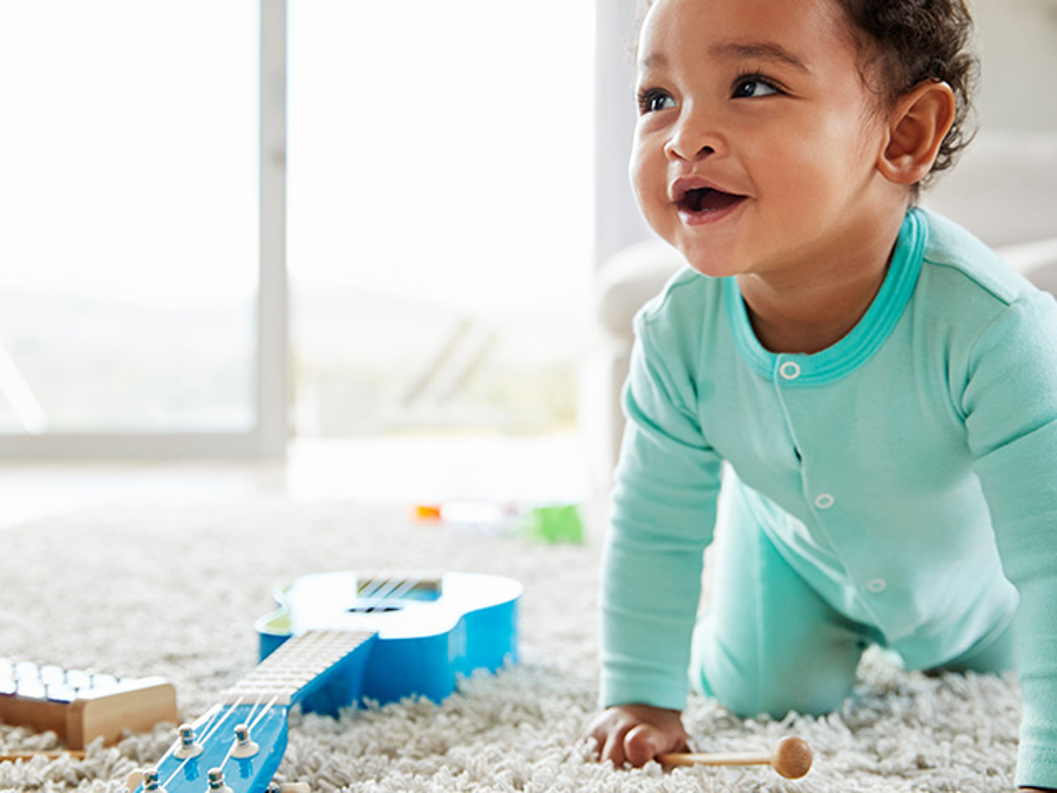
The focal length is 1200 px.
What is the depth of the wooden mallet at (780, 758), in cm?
68.6
